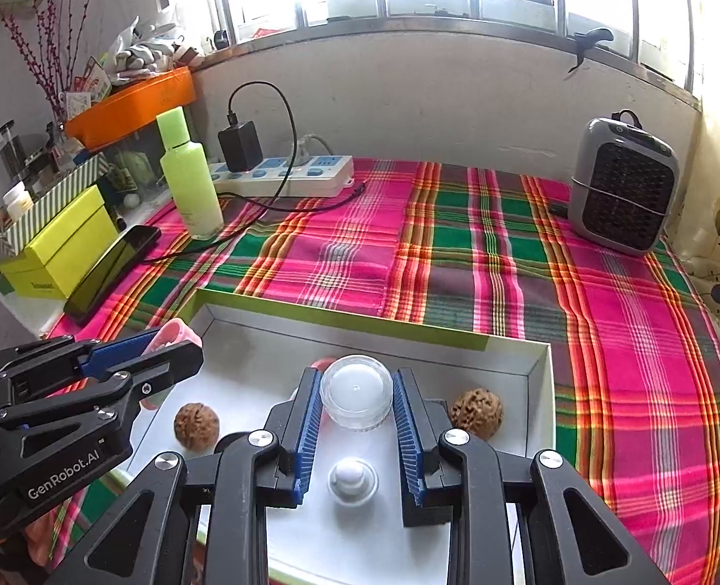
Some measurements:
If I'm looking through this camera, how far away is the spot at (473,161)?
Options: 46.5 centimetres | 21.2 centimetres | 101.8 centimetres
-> 46.5 centimetres
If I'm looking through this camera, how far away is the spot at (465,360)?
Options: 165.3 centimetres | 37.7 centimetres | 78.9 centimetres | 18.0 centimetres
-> 18.0 centimetres
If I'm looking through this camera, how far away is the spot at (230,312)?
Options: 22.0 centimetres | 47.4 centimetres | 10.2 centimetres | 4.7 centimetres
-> 22.0 centimetres
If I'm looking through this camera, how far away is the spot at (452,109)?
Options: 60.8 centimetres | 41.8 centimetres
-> 41.8 centimetres
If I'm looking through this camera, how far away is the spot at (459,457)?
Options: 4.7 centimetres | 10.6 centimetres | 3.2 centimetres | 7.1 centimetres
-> 7.1 centimetres
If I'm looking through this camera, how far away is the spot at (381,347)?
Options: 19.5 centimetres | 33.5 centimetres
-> 19.5 centimetres
